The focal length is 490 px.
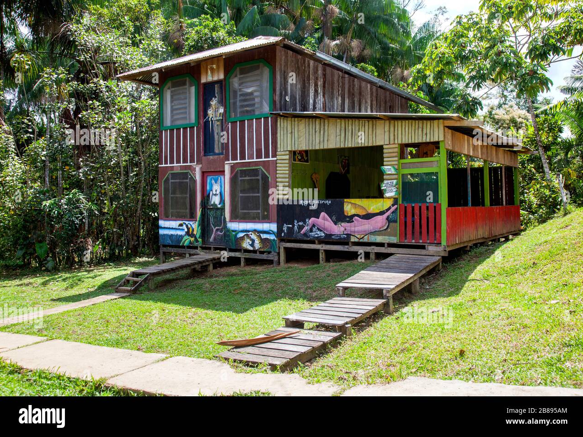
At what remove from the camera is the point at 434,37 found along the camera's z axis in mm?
33374

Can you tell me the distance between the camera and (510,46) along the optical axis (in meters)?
13.4

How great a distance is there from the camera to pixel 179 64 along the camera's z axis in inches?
577

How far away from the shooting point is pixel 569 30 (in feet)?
43.5

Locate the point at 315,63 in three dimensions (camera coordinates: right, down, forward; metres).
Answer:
(0.75, -4.78, 15.10)

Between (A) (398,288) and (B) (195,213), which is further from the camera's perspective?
(B) (195,213)

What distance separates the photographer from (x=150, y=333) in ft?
25.9

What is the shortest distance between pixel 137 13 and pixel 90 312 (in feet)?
53.1

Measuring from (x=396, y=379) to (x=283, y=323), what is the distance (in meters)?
3.27

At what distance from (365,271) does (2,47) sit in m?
14.1

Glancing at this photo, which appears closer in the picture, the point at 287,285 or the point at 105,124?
the point at 287,285

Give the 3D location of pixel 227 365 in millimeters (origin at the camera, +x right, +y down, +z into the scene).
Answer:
(-756, 1741, 5780)

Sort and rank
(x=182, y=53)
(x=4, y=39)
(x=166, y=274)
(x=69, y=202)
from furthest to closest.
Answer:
(x=182, y=53)
(x=4, y=39)
(x=69, y=202)
(x=166, y=274)

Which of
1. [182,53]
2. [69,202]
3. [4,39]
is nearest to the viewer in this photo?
[69,202]

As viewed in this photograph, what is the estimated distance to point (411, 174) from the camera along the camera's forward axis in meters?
11.7

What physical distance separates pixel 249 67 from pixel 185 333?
893 centimetres

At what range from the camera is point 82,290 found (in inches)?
513

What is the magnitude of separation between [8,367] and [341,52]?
29.6 metres

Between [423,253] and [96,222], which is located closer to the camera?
[423,253]

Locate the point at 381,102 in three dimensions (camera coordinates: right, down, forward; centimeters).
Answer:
(340, -440, 1847)

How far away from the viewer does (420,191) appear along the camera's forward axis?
11.6m

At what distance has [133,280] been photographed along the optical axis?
1272 centimetres
